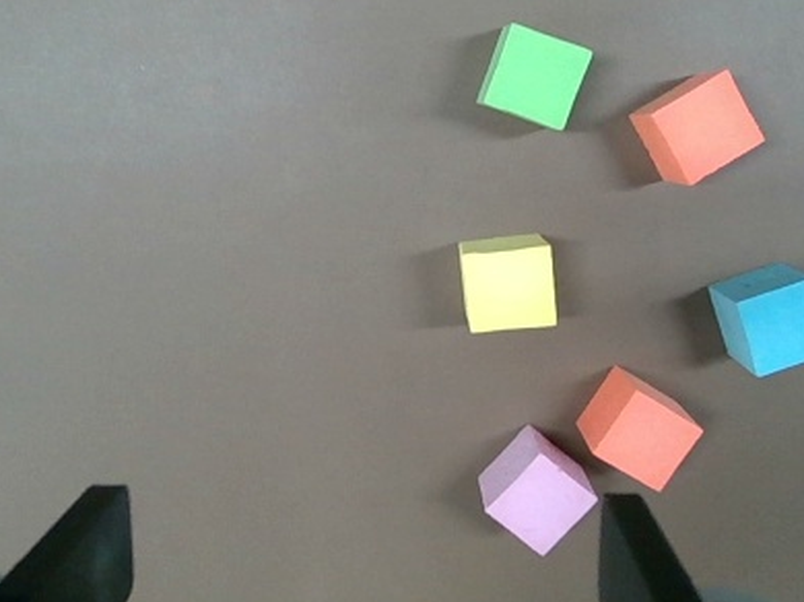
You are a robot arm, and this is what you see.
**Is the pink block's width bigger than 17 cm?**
No

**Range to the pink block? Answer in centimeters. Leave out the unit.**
60.5

